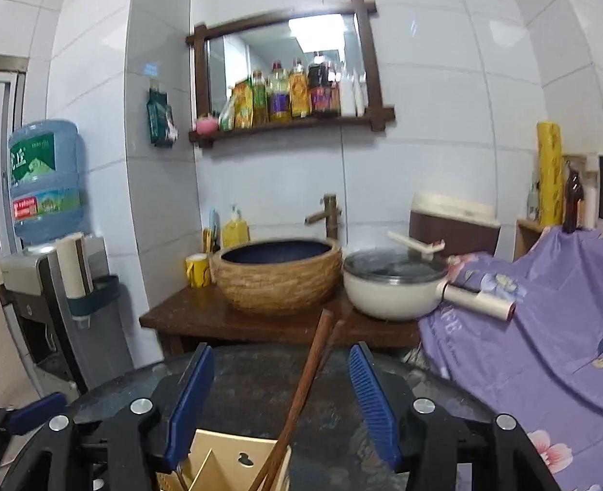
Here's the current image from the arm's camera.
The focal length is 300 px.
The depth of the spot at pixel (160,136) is 0.85 meters.
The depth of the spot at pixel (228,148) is 1.12 meters.
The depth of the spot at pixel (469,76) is 0.87 meters.
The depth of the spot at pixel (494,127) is 0.90 meters.
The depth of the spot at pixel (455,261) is 0.75 meters.
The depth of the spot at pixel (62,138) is 0.65 meters.
